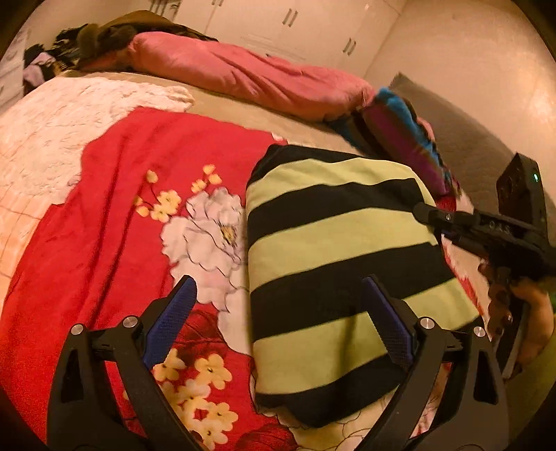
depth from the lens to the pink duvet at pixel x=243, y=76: 22 inches
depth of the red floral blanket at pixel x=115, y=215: 7 inches
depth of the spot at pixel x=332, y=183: 8 inches
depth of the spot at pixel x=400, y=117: 22 inches
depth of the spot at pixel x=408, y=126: 22 inches
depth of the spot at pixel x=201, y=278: 7 inches
